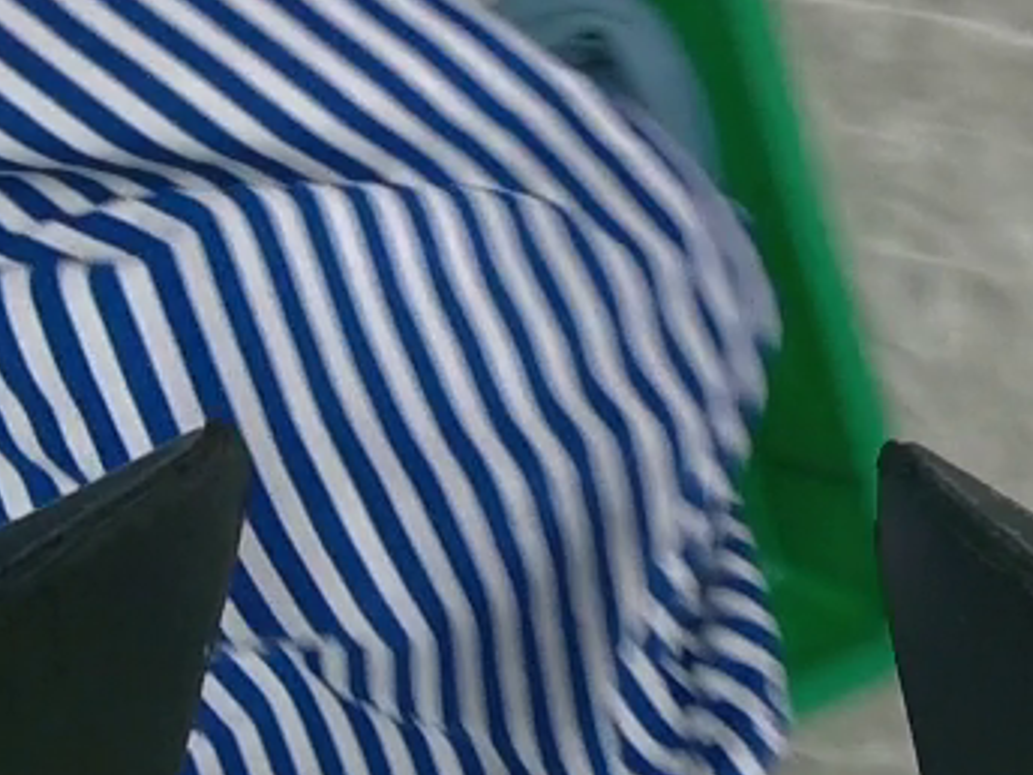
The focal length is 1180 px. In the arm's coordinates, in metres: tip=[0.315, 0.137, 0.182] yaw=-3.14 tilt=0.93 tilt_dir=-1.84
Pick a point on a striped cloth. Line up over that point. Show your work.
Striped cloth: at (61, 151)
Where the gripper would land: (435, 415)
Error right in the image: about -0.067 m
Error up in the image: about 0.047 m
Image right, in the arm's axes = (cos(yaw), sin(yaw)) = (cos(-3.14), sin(-3.14)) = (-1.000, -0.002)
Image up, in the arm's axes = (-sin(yaw), cos(yaw)) = (0.002, -1.000)
Move = error right * image right + error up * image up = -0.067 * (-1.000, -0.002) + 0.047 * (0.002, -1.000) = (0.067, -0.047) m
Goal = tip + move = (0.315, 0.137) + (0.067, -0.047) = (0.382, 0.090) m
Length of the move = sqrt(0.067^2 + (-0.047)^2) = 0.082 m
Lined up before moving (within 0.02 m)? 0.082 >= 0.02, so no
